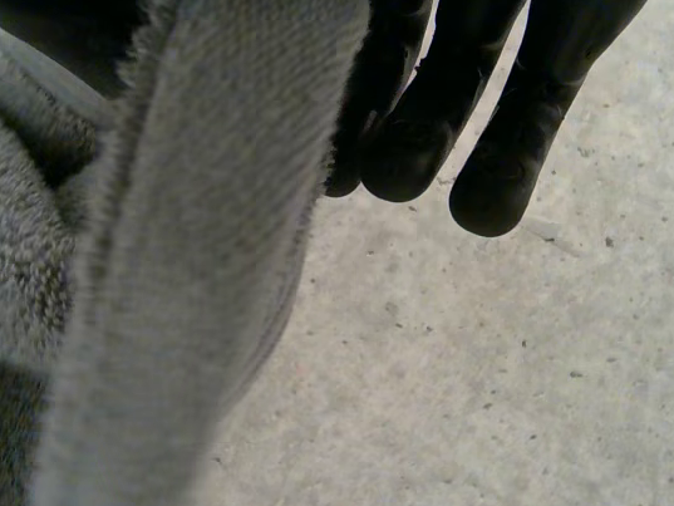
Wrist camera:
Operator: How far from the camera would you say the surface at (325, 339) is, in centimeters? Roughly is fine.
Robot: 54 centimeters
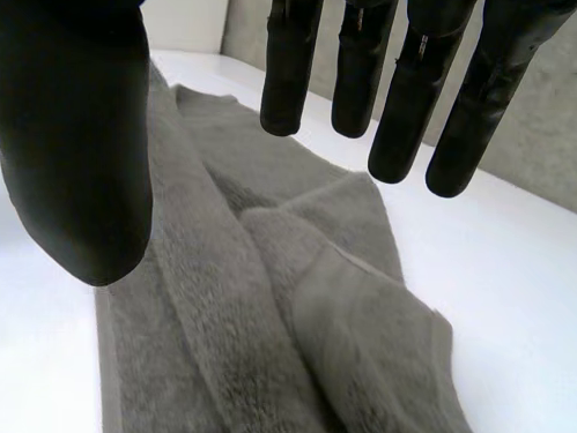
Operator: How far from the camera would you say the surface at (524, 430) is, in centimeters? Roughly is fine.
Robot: 25 centimeters
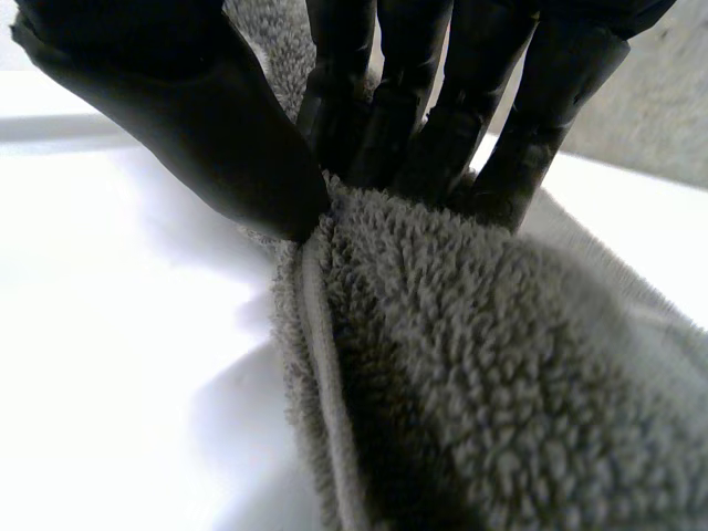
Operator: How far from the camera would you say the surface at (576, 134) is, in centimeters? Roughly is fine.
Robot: 57 centimeters
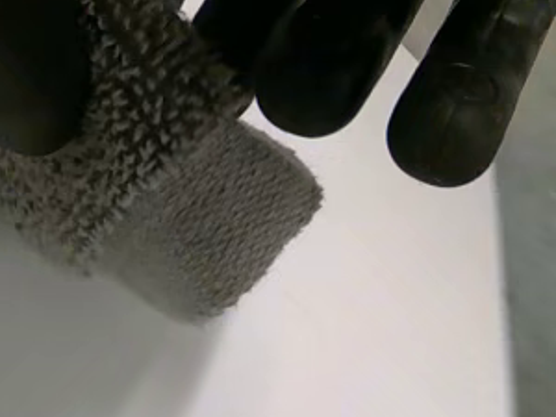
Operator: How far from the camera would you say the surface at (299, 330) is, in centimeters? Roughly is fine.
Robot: 26 centimeters
